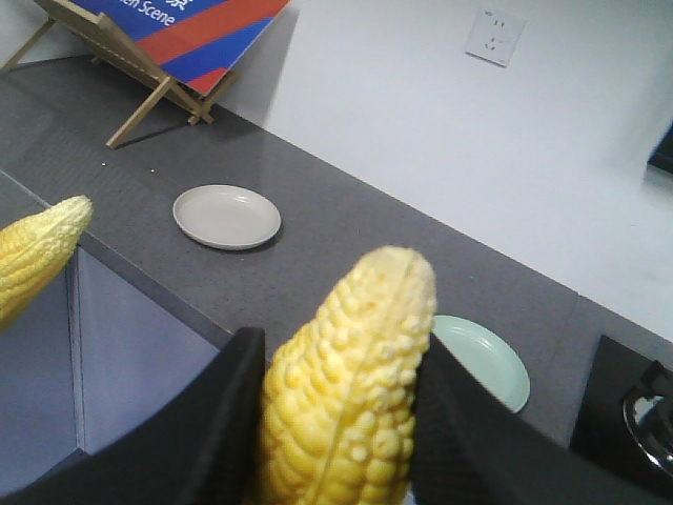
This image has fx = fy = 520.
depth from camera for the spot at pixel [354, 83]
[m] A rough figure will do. 1.18 meters
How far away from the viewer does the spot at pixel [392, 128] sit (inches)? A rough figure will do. 46 inches
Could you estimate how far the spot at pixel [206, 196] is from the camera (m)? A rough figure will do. 1.02 meters
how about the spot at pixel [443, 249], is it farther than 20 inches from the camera yes
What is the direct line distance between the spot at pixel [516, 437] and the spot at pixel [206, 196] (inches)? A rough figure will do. 39 inches
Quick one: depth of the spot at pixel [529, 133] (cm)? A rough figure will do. 102 centimeters
